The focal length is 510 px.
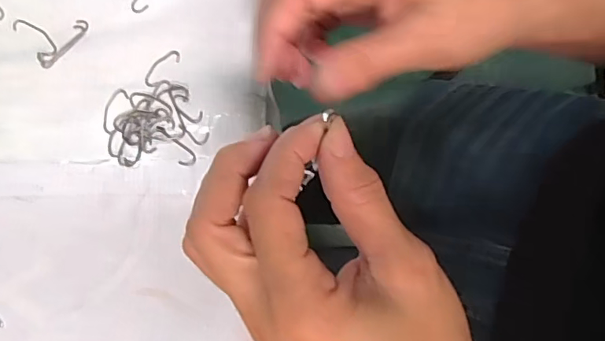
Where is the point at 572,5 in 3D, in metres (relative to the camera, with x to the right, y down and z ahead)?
(0.122, -0.075, 0.242)

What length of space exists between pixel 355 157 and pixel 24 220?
25.3 centimetres

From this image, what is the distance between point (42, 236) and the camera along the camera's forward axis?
0.33m

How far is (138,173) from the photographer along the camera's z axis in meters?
0.34

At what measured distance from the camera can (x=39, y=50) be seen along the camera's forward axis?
1.145 ft

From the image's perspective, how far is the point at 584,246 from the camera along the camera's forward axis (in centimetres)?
34.5

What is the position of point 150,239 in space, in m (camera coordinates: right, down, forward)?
(-0.103, 0.046, 0.338)

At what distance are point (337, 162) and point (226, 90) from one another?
19.6 cm

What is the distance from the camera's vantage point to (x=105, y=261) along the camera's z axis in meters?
0.33

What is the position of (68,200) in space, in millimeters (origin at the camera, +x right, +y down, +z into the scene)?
(-160, 20, 335)

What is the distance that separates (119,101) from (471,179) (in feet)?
0.87

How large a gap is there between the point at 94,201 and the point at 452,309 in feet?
0.81

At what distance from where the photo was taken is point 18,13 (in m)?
0.35

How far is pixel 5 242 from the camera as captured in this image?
1.066ft

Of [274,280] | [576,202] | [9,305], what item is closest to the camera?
[274,280]

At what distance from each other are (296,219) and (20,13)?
0.999 ft

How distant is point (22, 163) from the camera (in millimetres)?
333

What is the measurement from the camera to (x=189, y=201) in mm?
345

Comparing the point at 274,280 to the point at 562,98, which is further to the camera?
the point at 562,98

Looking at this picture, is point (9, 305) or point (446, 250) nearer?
point (9, 305)

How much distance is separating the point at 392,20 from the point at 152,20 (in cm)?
20.8

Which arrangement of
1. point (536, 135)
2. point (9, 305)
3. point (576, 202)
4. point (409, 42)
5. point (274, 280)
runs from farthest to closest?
1. point (536, 135)
2. point (576, 202)
3. point (9, 305)
4. point (409, 42)
5. point (274, 280)

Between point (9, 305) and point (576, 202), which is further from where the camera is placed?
point (576, 202)
